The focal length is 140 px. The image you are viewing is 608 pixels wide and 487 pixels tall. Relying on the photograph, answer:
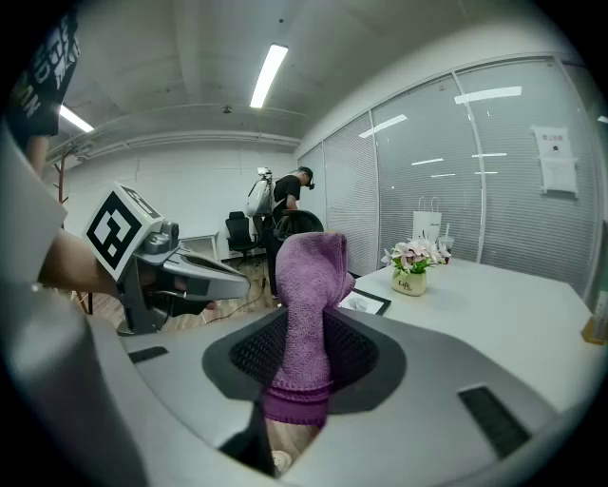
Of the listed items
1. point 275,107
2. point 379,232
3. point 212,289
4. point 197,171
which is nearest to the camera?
point 212,289

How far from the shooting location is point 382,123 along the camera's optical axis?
4.468 ft

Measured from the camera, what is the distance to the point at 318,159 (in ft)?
8.654

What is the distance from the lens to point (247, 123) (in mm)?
2599

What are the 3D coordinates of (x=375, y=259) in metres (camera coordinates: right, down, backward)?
(0.939, 0.262, -1.815)

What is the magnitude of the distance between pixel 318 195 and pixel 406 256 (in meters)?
2.562

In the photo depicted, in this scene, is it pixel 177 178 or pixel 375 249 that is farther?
pixel 177 178

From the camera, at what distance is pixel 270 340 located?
0.257ft

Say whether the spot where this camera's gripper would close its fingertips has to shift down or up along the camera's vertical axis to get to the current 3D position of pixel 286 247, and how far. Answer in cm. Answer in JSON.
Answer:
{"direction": "up", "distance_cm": 4.6}

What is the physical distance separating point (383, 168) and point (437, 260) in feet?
5.176

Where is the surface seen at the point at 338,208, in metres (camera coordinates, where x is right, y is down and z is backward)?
(0.547, -0.519, -2.342)

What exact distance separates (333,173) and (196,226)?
298.4 centimetres

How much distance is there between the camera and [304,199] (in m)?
3.276

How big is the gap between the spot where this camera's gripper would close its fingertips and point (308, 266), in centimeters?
3.4

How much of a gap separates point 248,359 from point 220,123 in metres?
3.911

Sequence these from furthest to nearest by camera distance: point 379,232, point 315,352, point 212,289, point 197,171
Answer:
point 197,171 > point 379,232 > point 212,289 > point 315,352

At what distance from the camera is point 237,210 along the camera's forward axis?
3061 mm

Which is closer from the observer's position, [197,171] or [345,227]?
[345,227]

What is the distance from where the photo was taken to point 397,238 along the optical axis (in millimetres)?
1509

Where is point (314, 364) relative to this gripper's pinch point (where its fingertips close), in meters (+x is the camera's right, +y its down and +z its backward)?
(0.014, 0.043, 0.017)

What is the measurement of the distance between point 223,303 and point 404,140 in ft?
9.362

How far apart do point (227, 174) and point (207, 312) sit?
9.295 feet

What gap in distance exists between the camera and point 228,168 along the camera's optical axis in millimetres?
2862

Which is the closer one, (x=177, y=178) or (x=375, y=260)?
(x=375, y=260)

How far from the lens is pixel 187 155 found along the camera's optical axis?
2.372m

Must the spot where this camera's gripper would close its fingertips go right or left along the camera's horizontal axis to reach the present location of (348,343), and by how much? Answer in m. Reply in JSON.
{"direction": "right", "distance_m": 0.033}

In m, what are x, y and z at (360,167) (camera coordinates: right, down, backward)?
(0.767, -1.011, -1.829)
